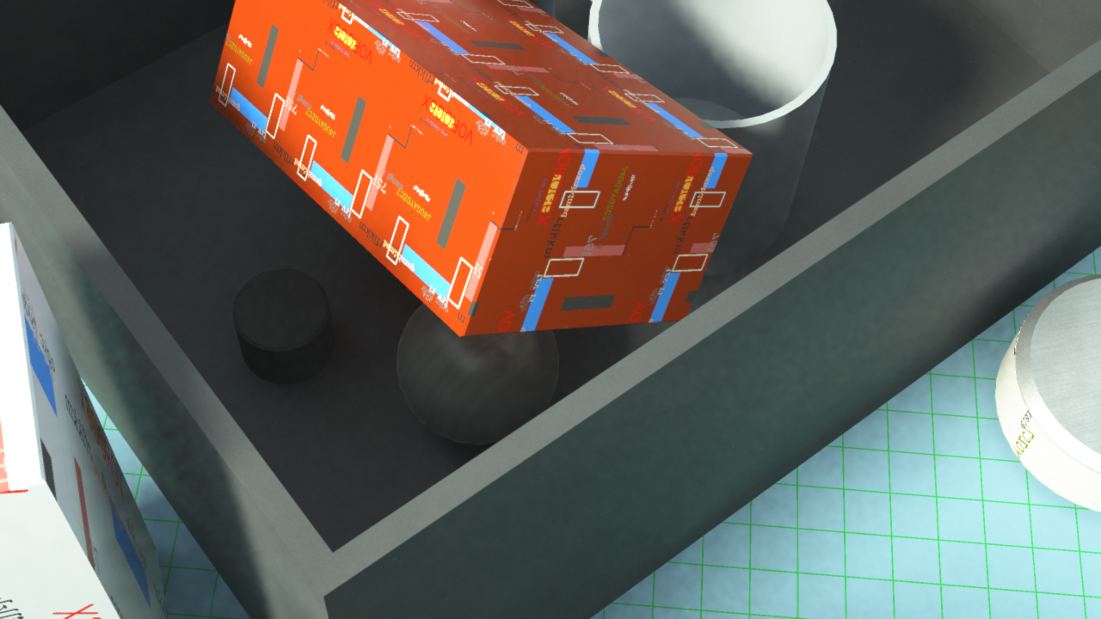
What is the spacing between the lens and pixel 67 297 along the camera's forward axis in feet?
1.65

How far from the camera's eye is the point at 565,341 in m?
0.62

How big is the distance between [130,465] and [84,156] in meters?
0.14

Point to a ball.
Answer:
(475, 378)

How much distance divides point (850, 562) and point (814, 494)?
2.8 centimetres

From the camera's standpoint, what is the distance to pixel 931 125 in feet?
2.22

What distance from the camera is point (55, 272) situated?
49.4 centimetres

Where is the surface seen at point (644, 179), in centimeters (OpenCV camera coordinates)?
(2.8, -3.8, 48.9)

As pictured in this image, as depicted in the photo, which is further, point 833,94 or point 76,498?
point 833,94

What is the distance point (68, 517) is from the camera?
1.260 ft

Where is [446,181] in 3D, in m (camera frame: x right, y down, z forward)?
(-0.030, -0.037, 0.479)

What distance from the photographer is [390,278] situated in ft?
2.07

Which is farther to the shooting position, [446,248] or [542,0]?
[542,0]

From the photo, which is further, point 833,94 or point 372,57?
point 833,94

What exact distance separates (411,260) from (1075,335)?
0.25 meters

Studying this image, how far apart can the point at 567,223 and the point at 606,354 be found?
0.475 feet

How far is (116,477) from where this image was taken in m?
0.50

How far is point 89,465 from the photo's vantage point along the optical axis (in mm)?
443
